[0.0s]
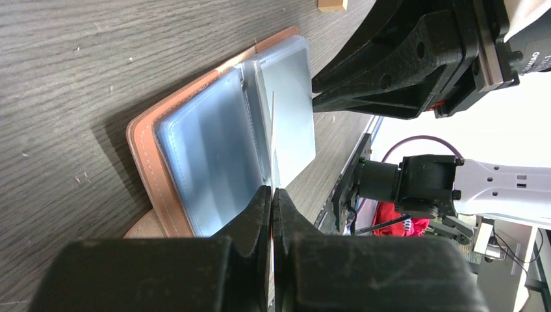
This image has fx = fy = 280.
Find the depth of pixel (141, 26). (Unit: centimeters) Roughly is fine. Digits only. 10
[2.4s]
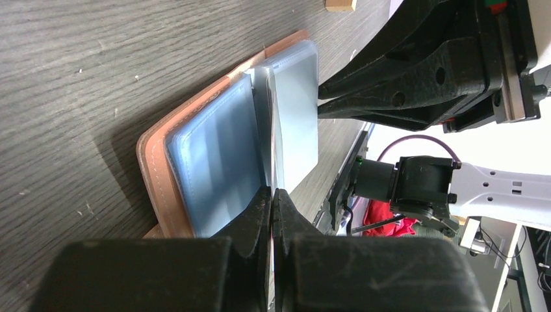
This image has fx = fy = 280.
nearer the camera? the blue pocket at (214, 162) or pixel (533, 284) blue pocket at (214, 162)
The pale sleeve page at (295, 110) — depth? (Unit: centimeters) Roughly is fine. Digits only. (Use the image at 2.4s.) 18
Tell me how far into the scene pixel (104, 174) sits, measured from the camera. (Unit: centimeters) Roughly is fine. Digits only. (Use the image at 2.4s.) 9
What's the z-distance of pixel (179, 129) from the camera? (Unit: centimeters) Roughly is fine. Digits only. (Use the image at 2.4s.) 10
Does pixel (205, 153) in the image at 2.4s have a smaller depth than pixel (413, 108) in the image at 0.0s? Yes.
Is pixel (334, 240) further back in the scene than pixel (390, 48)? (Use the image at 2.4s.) No.
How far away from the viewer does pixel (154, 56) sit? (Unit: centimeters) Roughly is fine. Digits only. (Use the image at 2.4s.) 10
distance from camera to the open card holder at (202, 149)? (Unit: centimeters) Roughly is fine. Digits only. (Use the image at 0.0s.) 13
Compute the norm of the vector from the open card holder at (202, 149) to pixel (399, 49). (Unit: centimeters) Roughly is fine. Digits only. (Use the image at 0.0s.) 11
